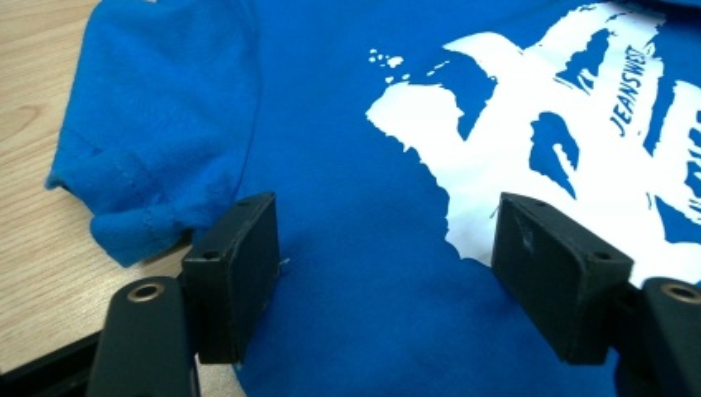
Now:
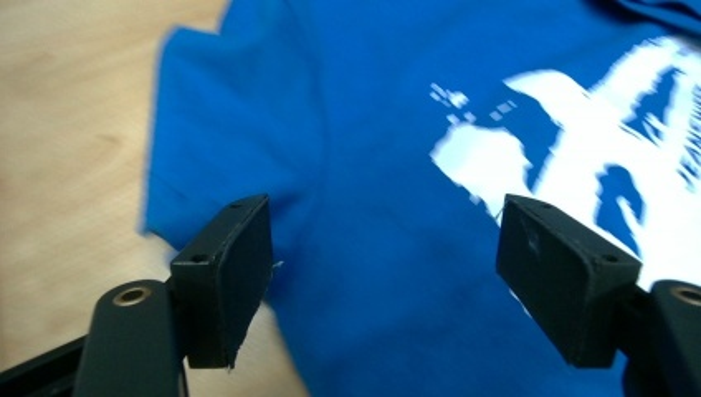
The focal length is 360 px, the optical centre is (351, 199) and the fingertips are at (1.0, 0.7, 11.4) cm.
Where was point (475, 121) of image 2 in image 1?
[411, 80]
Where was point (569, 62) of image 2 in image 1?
[505, 23]
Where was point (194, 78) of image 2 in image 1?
[123, 43]
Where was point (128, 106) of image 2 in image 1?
[54, 77]
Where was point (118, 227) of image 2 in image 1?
[31, 192]
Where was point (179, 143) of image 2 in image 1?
[100, 101]
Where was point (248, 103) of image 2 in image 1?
[179, 66]
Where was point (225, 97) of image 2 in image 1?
[155, 61]
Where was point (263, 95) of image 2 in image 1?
[195, 58]
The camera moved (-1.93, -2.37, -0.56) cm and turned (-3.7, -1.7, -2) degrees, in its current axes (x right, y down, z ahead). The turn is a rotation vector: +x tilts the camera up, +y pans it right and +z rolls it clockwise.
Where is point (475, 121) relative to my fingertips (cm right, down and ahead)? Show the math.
Same point in image 1: (411, 80)
Lens distortion: small
Without the rotation = (411, 80) rotated by (3.7, 1.7, 2) degrees = (428, 55)
Disparity in y = 55 - 121 = -66 px
Pixels from centre = 55 - 199 = -144 px
Depth = (focal length × move down - pixels from centre × move ahead) / disparity = (360 × (-2.37) - (-144) × (-0.56)) / (-66) = (-853.2 - 80.64) / (-66) = -933.84 / (-66) = 14.1 cm
Right of the camera = (x - centre x) × depth / focal length = (475 - 351) × 14.1 / 360 = 4.9 cm
Down from the camera = (y - centre y) × depth / focal length = (121 - 199) × 14.1 / 360 = -3.1 cm
Offset = (right, down, depth) - fingertips = (4.9, -3.1, 14.1) - (1.0, 0.7, 11.4) = (3.9, -3.8, 2.7) cm
Would the fingertips close on that exact spot? no
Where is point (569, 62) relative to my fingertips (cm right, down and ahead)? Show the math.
Same point in image 1: (505, 23)
Lens distortion: small
Without the rotation = (505, 23) rotated by (3.7, 1.7, 2) degrees = (530, -3)
Disparity in y = -3 - 62 = -65 px
Pixels from centre = -3 - 199 = -202 px
Depth = (focal length × move down - pixels from centre × move ahead) / disparity = (360 × (-2.37) - (-202) × (-0.56)) / (-65) = (-853.2 - 113.12) / (-65) = -966.32 / (-65) = 14.9 cm
Right of the camera = (x - centre x) × depth / focal length = (569 - 351) × 14.9 / 360 = 9.0 cm
Down from the camera = (y - centre y) × depth / focal length = (62 - 199) × 14.9 / 360 = -5.7 cm
Offset = (right, down, depth) - fingertips = (9.0, -5.7, 14.9) - (1.0, 0.7, 11.4) = (8.0, -6.4, 3.5) cm
Would the fingertips close on that exact spot? no
